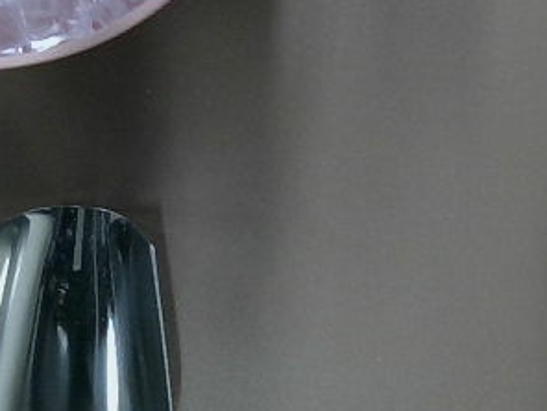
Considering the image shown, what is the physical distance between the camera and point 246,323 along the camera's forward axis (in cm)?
35.8

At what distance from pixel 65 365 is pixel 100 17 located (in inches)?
5.41

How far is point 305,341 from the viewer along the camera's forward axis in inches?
14.13

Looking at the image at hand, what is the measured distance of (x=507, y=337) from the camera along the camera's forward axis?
1.191 feet

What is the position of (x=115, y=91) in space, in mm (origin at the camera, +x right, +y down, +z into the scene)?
(-66, -48, 353)

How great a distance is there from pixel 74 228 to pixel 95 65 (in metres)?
0.069

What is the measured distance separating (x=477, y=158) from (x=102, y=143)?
15.5 centimetres

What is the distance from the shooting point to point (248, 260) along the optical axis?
0.357m

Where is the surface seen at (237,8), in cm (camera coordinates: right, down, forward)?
(-1.5, -8.2, 35.5)

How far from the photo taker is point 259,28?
356 mm

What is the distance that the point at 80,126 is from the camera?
0.353 m

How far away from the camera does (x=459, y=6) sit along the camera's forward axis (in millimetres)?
359

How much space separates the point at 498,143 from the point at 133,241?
0.506 ft

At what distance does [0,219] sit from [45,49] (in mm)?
109

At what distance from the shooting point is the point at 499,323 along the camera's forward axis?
363 millimetres

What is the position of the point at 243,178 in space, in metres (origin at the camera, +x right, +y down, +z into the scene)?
(-0.013, -0.011, 0.356)

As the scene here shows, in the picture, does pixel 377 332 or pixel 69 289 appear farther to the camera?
pixel 377 332

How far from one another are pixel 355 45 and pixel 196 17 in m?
0.067

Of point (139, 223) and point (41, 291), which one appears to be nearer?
point (41, 291)

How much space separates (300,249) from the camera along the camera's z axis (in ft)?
1.175

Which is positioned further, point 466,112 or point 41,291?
point 466,112
